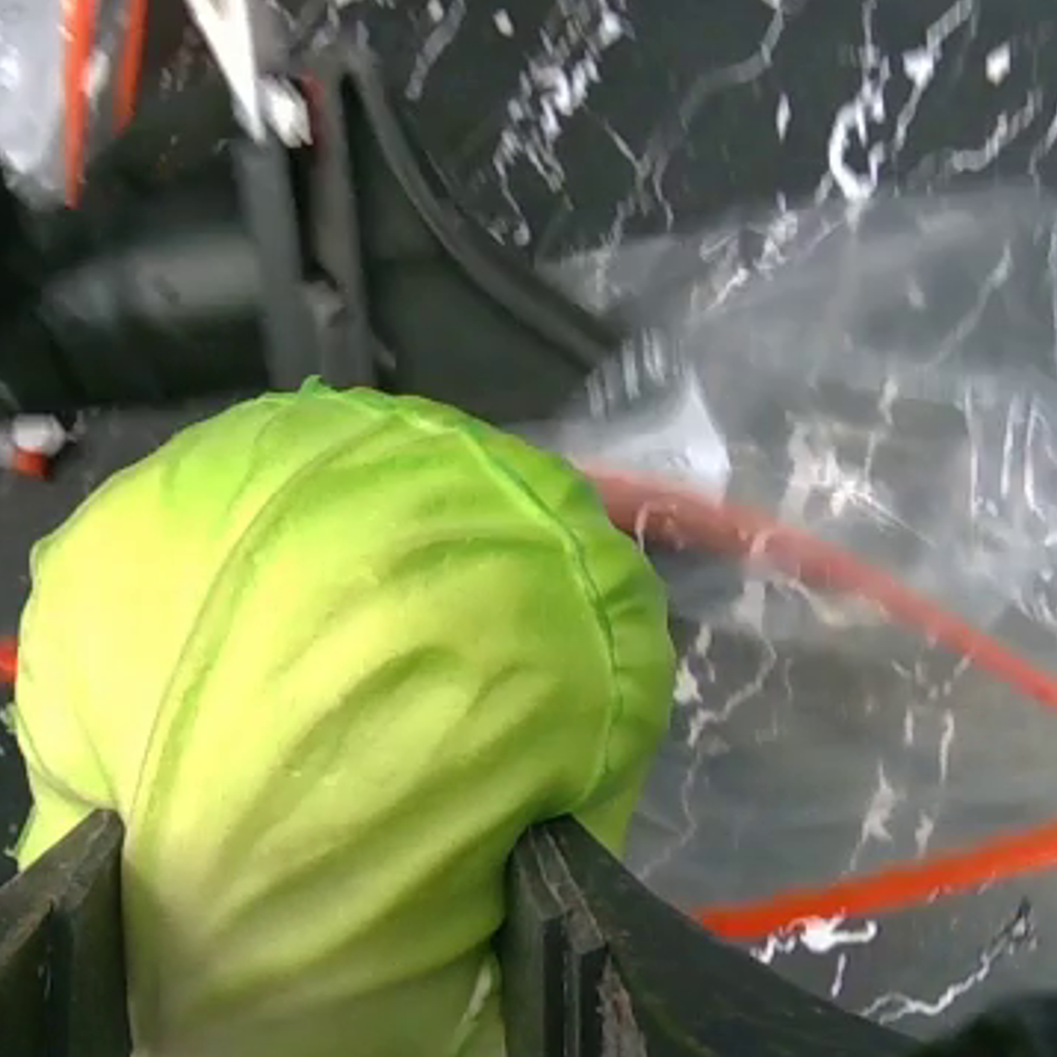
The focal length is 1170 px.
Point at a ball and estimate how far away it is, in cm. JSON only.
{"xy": [338, 713], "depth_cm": 11.7}
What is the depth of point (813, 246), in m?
0.346
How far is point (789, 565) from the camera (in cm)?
34.2
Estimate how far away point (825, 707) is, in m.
0.335
